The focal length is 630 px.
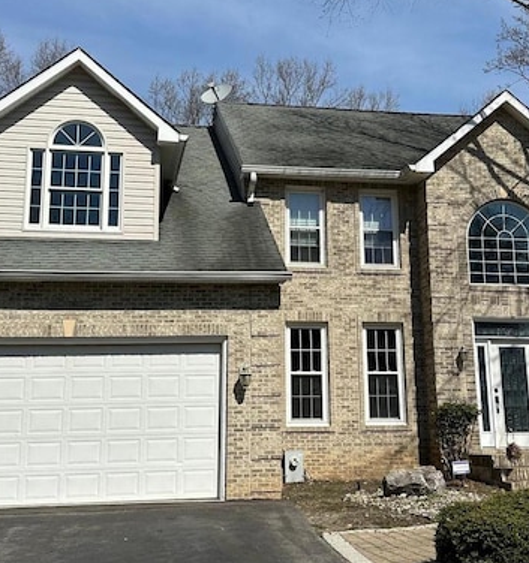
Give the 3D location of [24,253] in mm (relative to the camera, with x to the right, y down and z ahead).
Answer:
(-4153, -451, 11212)

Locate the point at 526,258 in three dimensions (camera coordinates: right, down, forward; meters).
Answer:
(6.13, -0.53, 14.50)

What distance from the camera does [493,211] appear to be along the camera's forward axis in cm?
1465

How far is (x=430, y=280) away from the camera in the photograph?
45.8 ft

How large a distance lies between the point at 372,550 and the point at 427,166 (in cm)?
934

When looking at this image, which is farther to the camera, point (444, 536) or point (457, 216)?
point (457, 216)

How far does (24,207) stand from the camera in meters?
12.0

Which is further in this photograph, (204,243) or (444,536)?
(204,243)

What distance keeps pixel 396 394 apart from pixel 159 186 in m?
6.77

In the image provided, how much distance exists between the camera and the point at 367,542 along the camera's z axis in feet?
25.1

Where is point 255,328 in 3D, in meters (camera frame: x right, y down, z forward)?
(-0.15, 0.86, 11.20)

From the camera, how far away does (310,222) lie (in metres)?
14.6

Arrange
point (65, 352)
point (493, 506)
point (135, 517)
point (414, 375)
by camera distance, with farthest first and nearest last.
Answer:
point (414, 375)
point (65, 352)
point (135, 517)
point (493, 506)

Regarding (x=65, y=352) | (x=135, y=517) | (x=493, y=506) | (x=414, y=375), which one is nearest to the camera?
(x=493, y=506)

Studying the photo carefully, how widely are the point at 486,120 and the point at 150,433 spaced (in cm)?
1048

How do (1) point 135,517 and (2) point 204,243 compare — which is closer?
(1) point 135,517

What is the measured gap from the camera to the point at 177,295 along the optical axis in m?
11.2

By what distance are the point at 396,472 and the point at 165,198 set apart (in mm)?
7407

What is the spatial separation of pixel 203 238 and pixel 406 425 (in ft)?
19.7

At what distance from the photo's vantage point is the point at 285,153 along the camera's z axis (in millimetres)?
14956

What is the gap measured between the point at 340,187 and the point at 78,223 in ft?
19.7

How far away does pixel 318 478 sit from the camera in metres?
12.9

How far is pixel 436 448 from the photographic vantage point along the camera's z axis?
42.4ft
